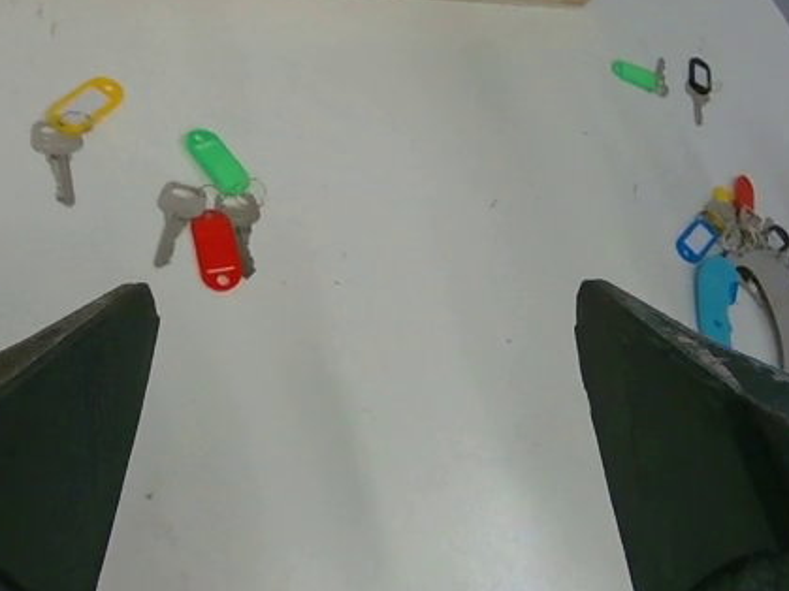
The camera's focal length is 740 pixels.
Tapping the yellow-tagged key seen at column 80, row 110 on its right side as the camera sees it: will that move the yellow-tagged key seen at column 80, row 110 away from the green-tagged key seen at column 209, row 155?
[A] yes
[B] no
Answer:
[A]
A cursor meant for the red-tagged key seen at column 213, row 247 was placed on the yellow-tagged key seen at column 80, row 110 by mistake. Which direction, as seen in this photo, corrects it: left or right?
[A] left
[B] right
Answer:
[B]
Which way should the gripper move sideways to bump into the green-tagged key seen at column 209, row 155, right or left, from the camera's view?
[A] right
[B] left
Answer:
[B]
